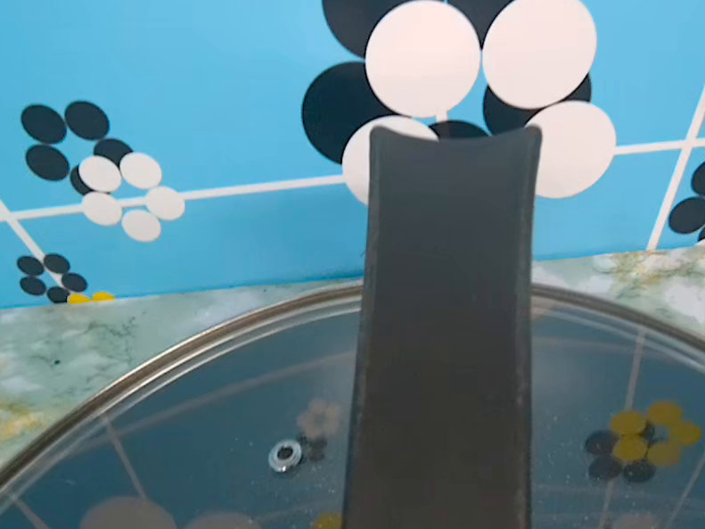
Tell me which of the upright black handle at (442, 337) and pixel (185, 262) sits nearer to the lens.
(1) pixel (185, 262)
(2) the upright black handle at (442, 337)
2
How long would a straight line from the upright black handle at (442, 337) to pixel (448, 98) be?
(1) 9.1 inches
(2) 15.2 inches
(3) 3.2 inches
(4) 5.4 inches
1
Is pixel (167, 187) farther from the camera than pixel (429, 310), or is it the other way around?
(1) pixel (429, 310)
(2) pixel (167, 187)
2
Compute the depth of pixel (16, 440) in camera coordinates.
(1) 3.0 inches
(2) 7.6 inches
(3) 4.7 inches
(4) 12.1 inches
4
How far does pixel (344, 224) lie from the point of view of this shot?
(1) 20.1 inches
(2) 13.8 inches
2
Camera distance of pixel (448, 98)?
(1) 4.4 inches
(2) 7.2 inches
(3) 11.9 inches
3
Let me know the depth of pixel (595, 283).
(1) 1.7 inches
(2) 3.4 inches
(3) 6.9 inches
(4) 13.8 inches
4
